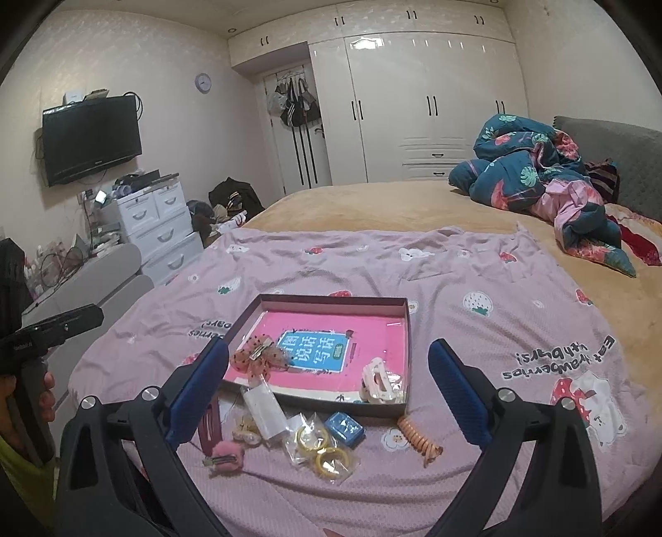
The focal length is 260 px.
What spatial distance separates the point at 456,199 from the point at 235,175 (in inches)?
93.00

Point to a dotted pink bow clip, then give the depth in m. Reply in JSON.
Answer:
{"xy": [259, 357], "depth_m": 0.374}

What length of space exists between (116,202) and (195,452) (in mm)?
1419

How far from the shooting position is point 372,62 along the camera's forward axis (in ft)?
6.406

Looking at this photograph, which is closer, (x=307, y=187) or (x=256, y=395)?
(x=256, y=395)

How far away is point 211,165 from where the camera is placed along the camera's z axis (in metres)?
2.206

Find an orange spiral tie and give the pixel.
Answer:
(418, 440)

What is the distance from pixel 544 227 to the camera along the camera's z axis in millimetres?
722

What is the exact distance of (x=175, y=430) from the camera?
5.7 centimetres

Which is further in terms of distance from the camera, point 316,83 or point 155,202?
point 316,83

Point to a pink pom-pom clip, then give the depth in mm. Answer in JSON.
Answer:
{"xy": [226, 455], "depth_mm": 223}

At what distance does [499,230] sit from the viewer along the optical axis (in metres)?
0.745

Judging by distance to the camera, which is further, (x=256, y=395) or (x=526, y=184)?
(x=526, y=184)

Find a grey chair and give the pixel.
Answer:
[104,281]

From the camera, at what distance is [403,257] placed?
0.633m

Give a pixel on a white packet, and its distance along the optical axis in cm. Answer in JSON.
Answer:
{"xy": [263, 409], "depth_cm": 27.7}

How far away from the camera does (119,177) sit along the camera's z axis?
4.023 feet

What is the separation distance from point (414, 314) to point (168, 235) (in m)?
1.563

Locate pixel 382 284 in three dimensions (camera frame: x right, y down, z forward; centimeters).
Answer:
(11.6, 2.8, 53.9)

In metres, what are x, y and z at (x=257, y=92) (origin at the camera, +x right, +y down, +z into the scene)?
(-0.993, -2.509, 2.801)

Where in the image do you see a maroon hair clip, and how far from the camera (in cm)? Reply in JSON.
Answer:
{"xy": [208, 426], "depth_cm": 26.3}

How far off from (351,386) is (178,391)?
0.308 m

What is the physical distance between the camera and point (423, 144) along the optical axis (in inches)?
90.34
